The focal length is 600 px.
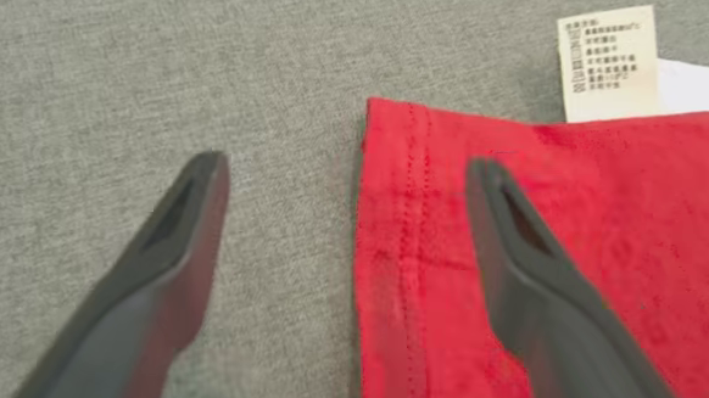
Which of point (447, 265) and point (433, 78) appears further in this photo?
point (433, 78)

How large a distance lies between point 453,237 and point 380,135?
0.032m

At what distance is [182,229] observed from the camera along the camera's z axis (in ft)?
0.283

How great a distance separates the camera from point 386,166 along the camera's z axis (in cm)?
15.3

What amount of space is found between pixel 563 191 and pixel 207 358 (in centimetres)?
9.8

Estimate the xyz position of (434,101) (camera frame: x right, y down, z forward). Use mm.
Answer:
(23, -29, 173)

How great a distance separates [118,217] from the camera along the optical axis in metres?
0.139

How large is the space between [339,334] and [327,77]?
7.1cm

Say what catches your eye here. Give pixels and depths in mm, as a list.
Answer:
- hem (389, 310): 141 mm

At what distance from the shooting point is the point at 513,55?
0.187m

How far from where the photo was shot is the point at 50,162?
0.140m

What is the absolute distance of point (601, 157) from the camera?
0.524 ft

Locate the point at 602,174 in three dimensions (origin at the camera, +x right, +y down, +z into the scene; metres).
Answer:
(0.065, -0.007, 0.159)

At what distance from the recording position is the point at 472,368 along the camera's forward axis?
140 mm

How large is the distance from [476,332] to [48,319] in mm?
96

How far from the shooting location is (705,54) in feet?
0.686

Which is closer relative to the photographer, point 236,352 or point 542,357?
point 542,357

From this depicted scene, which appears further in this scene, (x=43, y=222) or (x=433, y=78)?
(x=433, y=78)
